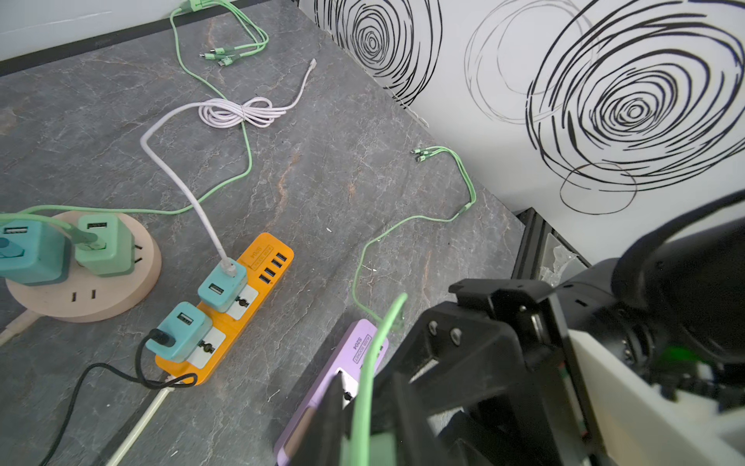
> Which side of centre, left or right, is the only one the round beige socket hub is absent from?
right
> In the camera's view, which way, right or left, should the round beige socket hub be pushed to move it away from the gripper?
left
